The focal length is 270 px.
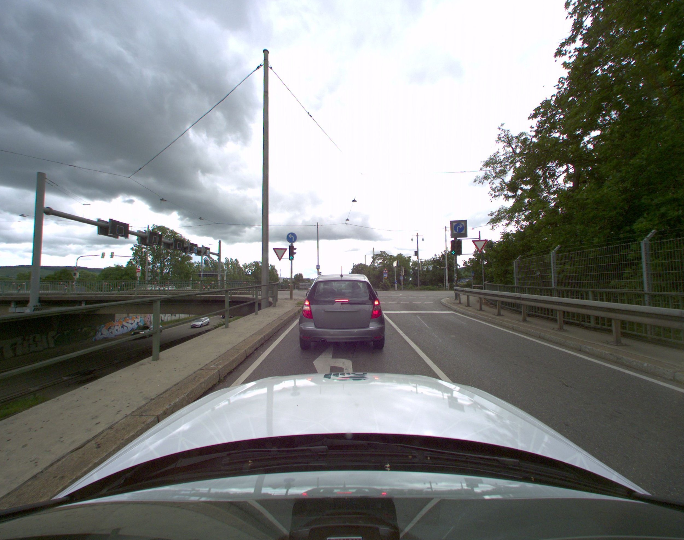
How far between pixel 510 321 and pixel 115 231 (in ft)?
91.4

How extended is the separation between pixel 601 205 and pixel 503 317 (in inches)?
202

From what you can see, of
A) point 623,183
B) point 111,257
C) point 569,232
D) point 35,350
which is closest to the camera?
point 623,183

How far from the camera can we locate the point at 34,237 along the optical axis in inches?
653

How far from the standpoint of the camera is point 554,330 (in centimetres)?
639

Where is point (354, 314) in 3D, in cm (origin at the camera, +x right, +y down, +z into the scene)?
(25, 85, 510)

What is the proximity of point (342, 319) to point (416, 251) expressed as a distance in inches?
1006

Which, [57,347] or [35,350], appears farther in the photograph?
[57,347]

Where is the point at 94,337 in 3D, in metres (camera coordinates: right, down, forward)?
(-33.80, 9.19, 36.28)

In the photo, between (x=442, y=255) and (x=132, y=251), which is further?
(x=132, y=251)

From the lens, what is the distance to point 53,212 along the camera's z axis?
17.5 m

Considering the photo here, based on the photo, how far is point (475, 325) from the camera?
7.85m

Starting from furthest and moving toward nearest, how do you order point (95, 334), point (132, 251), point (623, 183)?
1. point (132, 251)
2. point (95, 334)
3. point (623, 183)

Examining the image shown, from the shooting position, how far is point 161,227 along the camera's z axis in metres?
77.1

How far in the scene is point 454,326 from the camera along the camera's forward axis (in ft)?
25.8

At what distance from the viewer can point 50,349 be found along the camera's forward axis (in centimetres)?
3059

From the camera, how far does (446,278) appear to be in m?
48.4

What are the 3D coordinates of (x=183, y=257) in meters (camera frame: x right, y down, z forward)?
(-45.65, -3.51, 76.64)

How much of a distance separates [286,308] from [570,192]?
39.1 feet

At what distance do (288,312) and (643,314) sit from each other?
8876 millimetres

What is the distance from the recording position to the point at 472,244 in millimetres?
15694

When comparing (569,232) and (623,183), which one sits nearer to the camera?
(623,183)

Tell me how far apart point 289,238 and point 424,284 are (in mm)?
41936
